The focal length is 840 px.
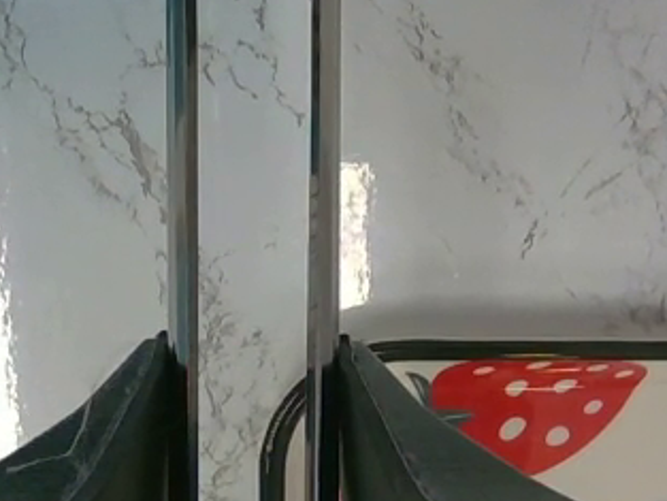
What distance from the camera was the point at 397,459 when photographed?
3.65 inches

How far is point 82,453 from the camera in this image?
0.091 metres

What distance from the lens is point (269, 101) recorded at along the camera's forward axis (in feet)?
0.846

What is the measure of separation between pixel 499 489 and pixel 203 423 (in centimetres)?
21.3

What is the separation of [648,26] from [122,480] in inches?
9.15

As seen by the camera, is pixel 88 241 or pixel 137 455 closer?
pixel 137 455

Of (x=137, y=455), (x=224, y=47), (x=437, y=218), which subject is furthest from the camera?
(x=437, y=218)

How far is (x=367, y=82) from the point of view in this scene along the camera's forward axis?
260 mm

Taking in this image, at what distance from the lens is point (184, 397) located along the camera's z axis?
0.135m

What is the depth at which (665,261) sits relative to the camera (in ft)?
0.942

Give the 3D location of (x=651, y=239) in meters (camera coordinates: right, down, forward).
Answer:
(0.104, -0.004, 0.284)

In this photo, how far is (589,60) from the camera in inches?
10.46

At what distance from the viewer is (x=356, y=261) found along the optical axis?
0.903 feet

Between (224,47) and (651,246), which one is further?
(651,246)

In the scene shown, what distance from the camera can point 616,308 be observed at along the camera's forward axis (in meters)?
0.290

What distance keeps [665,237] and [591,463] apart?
8.3cm

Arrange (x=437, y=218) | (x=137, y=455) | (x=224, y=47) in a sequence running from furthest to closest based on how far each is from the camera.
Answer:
1. (x=437, y=218)
2. (x=224, y=47)
3. (x=137, y=455)

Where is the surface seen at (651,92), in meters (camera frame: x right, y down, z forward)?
(0.100, -0.050, 0.271)

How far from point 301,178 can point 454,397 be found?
92 millimetres

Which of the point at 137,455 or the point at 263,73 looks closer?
the point at 137,455

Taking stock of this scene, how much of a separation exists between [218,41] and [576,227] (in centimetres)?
13.0

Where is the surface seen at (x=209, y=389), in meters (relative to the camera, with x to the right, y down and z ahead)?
(-0.042, 0.047, 0.283)

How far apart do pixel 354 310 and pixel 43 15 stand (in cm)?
13.5
